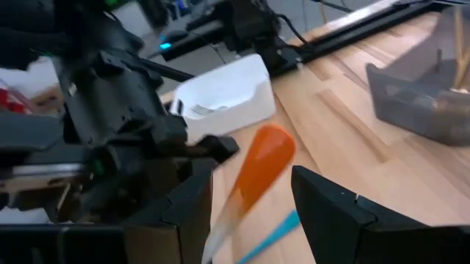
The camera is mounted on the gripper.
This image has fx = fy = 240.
Tell me how far into the scene the orange-handled fork seen at (258, 170) sits, measured from the camera.
A: 0.52 m
B: 0.31 m
C: 0.11 m
D: 0.18 m
C

